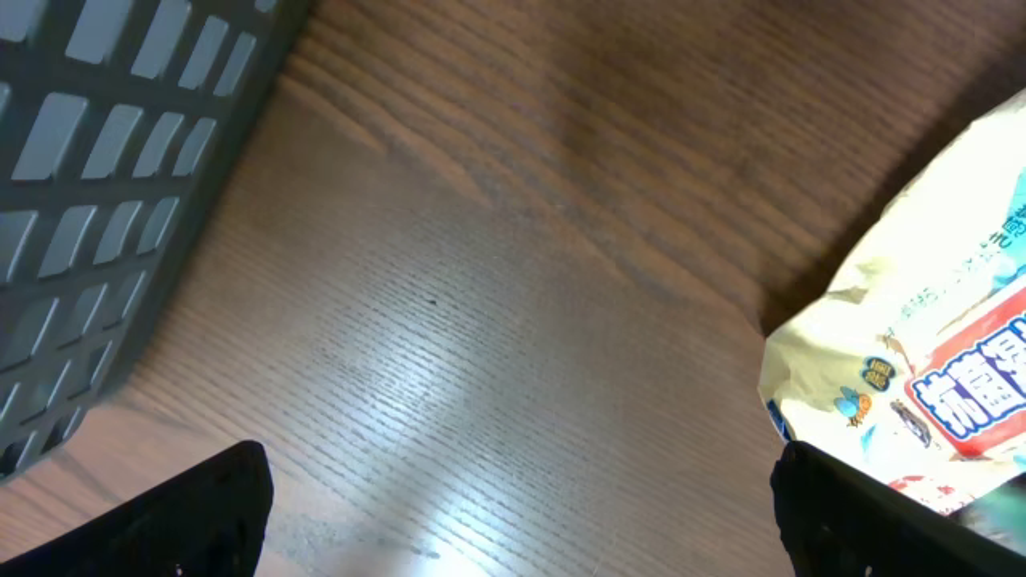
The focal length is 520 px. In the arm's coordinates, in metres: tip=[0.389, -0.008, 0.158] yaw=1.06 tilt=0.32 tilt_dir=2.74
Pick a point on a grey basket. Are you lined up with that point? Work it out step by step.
Grey basket: pixel (137, 77)
Spot straight below the gripper: (527, 312)
Error right in the image: about -0.114 m
Error up in the image: about 0.086 m
Image right, in the arm's axes = (cos(yaw), sin(yaw)) = (cos(1.06), sin(1.06)) = (0.489, 0.872)
Image up, in the arm's axes = (-sin(yaw), cos(yaw)) = (-0.872, 0.489)
Move = error right * image right + error up * image up = -0.114 * (0.489, 0.872) + 0.086 * (-0.872, 0.489) = (-0.131, -0.057) m
Goal = tip + move = (0.389, -0.008) + (-0.131, -0.057) = (0.258, -0.065) m
Length of the move = sqrt((-0.131)^2 + (-0.057)^2) = 0.143 m
Lined up (within 0.02 m)? 0.143 >= 0.02, so no
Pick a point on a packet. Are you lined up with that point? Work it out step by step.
Packet: pixel (892, 382)
Spot straight below the gripper: (527, 312)
Error right in the image: about 0.159 m
Error up in the image: about -0.022 m
Image right, in the arm's axes = (cos(yaw), sin(yaw)) = (cos(1.06), sin(1.06)) = (0.489, 0.872)
Image up, in the arm's axes = (-sin(yaw), cos(yaw)) = (-0.872, 0.489)
Move = error right * image right + error up * image up = 0.159 * (0.489, 0.872) + (-0.022) * (-0.872, 0.489) = (0.097, 0.128) m
Goal = tip + move = (0.389, -0.008) + (0.097, 0.128) = (0.486, 0.120) m
Length of the move = sqrt(0.097^2 + 0.128^2) = 0.161 m
Lined up (within 0.02 m)? 0.161 >= 0.02, so no
